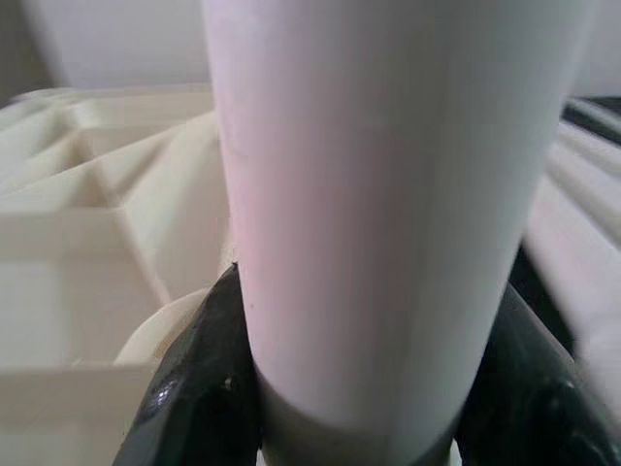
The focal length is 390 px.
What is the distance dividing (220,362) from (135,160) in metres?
0.27

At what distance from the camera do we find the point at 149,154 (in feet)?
0.98

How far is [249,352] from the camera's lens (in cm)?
6.2

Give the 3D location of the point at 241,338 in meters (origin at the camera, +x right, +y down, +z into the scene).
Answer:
(-0.011, 0.017, 0.061)

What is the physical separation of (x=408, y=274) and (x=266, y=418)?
0.111ft

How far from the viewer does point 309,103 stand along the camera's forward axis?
48 mm

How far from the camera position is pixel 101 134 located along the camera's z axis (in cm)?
33.7

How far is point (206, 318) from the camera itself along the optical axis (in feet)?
0.21

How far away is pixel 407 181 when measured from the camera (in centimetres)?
5.0

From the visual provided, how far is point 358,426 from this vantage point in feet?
0.18

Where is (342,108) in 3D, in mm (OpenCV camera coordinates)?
(4, -14, 47)

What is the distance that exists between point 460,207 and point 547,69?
0.064ft

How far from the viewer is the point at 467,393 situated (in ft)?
0.20

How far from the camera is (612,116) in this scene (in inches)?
16.09

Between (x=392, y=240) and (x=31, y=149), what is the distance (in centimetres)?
35.6

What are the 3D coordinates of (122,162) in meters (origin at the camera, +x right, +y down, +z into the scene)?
(-0.137, -0.047, 0.287)

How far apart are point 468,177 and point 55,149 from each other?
1.116ft
